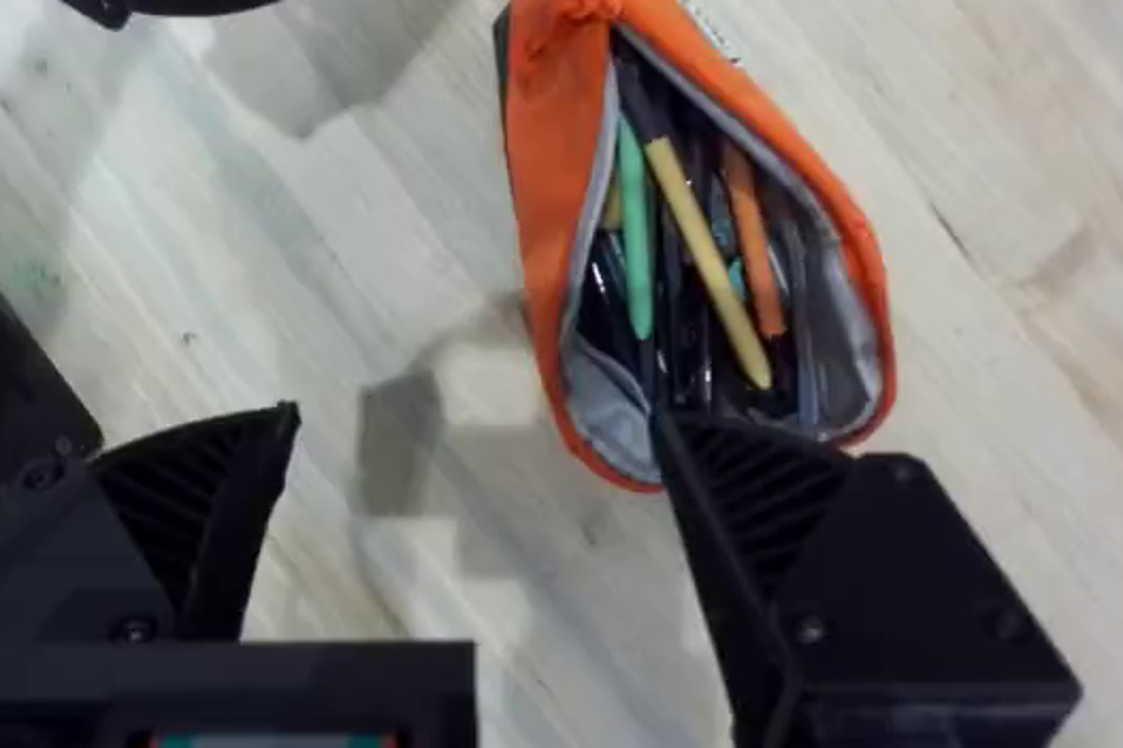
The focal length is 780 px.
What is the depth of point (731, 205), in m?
0.33
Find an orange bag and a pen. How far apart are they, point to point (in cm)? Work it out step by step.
Orange bag: pixel (704, 75), depth ≈ 26.8 cm
Pen: pixel (661, 158), depth ≈ 30.4 cm
Gap in the image plane ≈ 2.0 cm
Depth gap = 30.4 − 26.8 = 3.6 cm
Total distance = √(gap in the image plane² + depth gap²) = √(2.0² + 3.6²) = 4.1 cm
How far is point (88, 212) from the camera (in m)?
0.39
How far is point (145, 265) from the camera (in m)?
0.39
